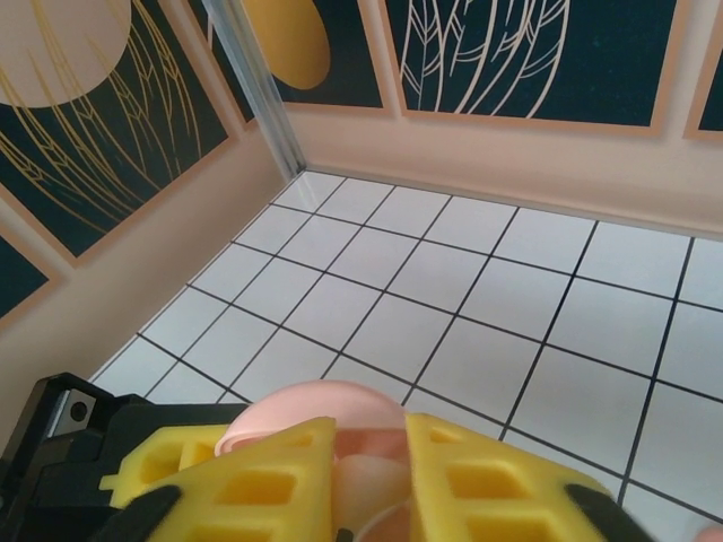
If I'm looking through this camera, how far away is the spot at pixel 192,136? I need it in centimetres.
About 70.7cm from the camera.
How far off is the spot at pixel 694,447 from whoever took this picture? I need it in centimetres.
Roughly 36.1cm.
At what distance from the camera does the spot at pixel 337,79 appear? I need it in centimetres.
Depth: 68.1cm.
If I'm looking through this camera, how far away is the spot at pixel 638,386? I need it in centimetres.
40.6cm, roughly.
